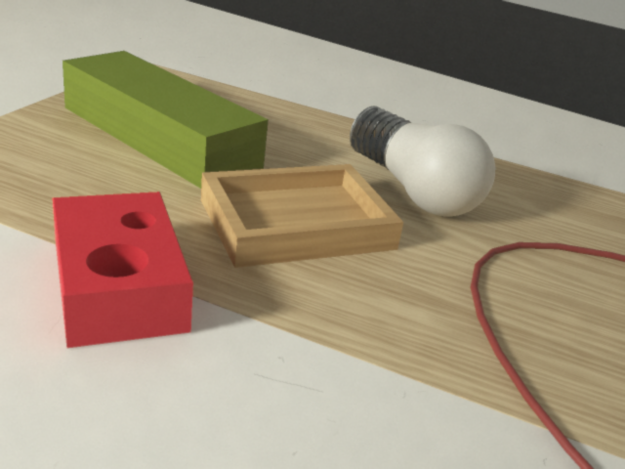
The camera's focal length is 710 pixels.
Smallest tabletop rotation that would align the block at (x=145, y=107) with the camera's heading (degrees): 52
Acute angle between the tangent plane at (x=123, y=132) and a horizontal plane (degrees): 90
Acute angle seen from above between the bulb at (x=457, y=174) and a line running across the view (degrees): 48
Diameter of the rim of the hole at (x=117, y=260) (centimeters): 2.0
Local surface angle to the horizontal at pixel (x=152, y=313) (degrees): 90
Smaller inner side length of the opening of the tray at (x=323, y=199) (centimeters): 4.5
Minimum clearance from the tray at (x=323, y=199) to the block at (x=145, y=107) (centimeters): 0.9
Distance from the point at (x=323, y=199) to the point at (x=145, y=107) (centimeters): 9.8
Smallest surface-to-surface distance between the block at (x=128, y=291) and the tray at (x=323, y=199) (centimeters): 2.4
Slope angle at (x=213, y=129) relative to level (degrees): 1
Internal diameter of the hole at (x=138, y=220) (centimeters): 1.3
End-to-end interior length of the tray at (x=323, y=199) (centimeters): 6.2
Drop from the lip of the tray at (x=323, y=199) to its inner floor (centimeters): 0.9
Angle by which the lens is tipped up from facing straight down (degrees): 59
